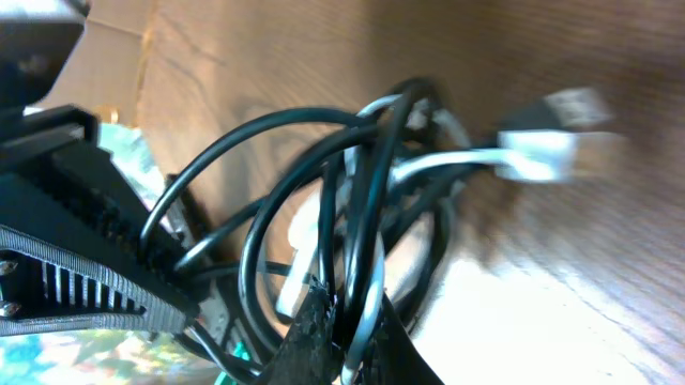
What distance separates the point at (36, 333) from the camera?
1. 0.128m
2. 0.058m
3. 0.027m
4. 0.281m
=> 1
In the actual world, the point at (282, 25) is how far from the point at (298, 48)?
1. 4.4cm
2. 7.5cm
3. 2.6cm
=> 1
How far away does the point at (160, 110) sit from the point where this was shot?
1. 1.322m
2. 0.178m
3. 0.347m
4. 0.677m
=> 4
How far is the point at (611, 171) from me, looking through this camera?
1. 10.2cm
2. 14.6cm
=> 2
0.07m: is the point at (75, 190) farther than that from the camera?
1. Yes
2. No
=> 1
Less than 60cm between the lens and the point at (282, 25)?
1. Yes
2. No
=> 1
